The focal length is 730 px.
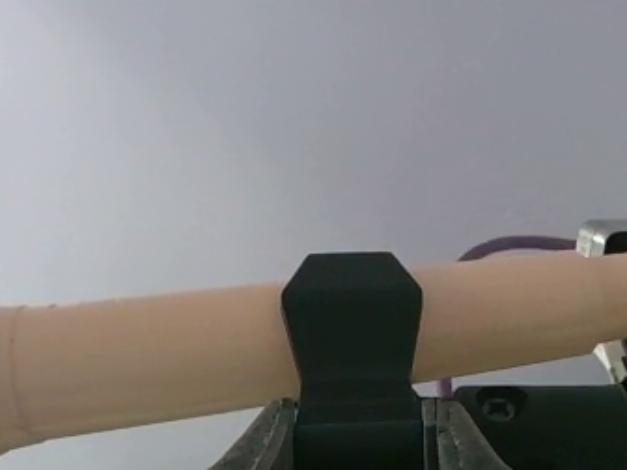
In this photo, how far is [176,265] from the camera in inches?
31.89

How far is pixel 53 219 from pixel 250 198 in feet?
0.743

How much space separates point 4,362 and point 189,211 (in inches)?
25.21

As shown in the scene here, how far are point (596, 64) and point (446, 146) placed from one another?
0.516ft

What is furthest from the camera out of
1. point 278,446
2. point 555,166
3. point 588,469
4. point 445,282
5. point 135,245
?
point 135,245

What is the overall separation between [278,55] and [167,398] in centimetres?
61.9

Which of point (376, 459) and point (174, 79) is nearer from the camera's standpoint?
point (376, 459)

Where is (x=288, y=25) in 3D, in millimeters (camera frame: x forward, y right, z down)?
(742, -22, -201)

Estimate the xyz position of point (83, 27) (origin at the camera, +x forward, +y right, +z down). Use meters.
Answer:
(0.793, -0.228, -0.206)

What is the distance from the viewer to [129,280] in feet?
2.711

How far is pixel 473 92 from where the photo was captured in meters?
0.706

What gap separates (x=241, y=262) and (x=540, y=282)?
61.6cm

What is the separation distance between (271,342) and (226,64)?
0.626m

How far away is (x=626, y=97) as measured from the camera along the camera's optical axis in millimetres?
670

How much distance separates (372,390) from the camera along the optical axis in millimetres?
155

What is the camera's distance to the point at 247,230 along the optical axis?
783 mm

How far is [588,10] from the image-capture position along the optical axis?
0.668 m

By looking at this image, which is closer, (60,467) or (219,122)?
(219,122)

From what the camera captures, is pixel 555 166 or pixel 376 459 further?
pixel 555 166

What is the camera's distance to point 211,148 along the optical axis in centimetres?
77.9

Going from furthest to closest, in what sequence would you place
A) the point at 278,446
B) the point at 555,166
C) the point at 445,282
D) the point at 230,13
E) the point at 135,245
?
the point at 135,245 > the point at 230,13 > the point at 555,166 > the point at 445,282 > the point at 278,446

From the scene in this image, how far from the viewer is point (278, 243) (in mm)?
776

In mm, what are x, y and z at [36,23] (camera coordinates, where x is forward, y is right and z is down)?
(805, -277, -211)
